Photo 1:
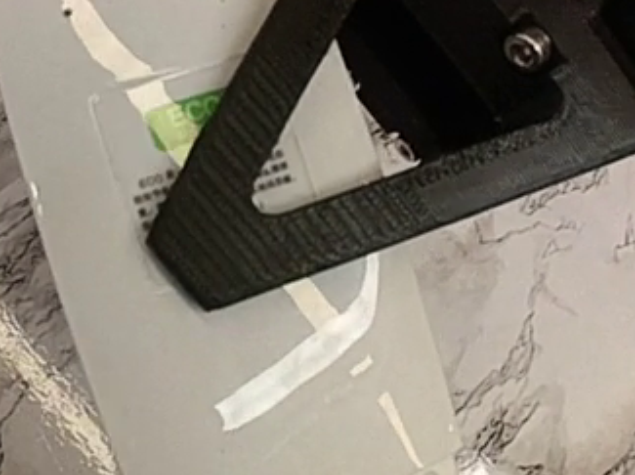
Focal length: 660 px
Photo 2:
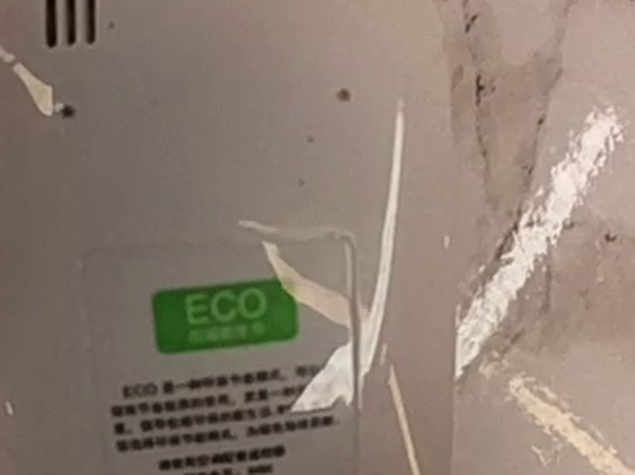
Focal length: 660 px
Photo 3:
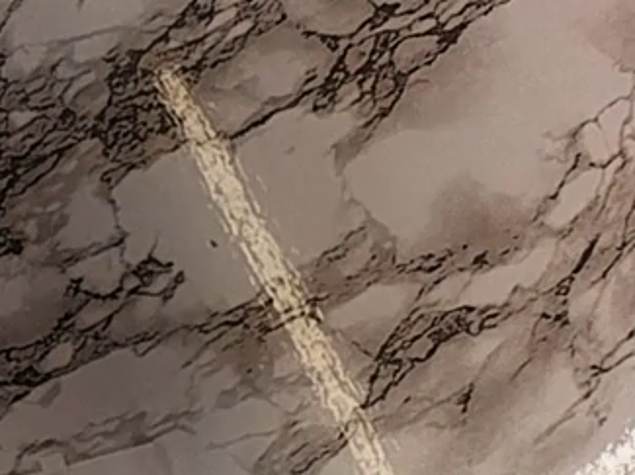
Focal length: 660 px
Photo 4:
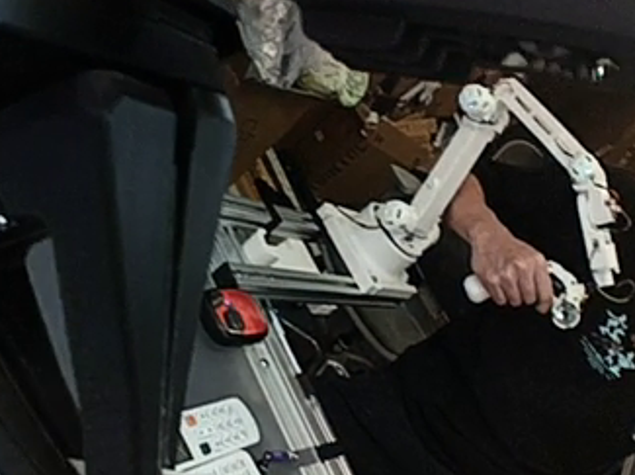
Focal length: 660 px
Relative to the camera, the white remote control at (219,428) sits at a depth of 536 millimetres.
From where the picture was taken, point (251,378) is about 647 millimetres away.
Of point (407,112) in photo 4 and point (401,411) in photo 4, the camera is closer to point (401,411) in photo 4.
